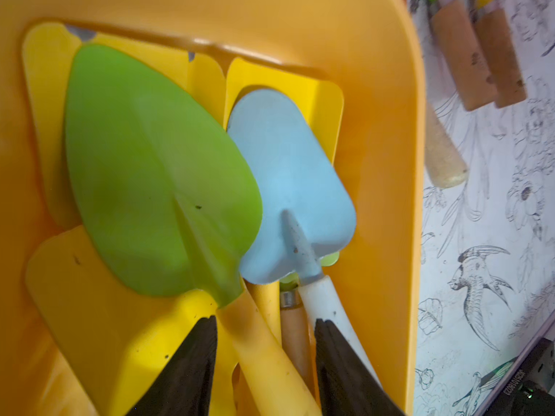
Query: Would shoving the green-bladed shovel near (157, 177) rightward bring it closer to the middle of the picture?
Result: yes
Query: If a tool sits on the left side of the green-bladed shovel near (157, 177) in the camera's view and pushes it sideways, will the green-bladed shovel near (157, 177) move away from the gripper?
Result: no
